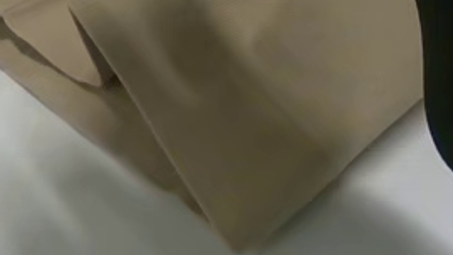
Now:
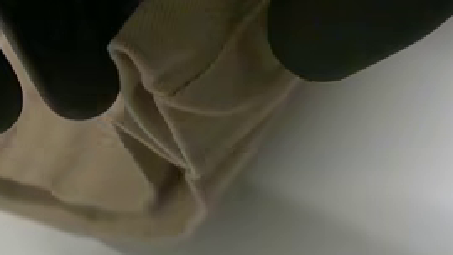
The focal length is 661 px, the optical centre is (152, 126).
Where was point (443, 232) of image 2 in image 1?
out of view
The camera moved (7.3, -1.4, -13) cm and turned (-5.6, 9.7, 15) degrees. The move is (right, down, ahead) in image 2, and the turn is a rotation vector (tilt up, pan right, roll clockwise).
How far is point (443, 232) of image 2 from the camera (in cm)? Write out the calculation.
In image 1: out of view, so can't triangulate
Depth ≈ 21.3 cm
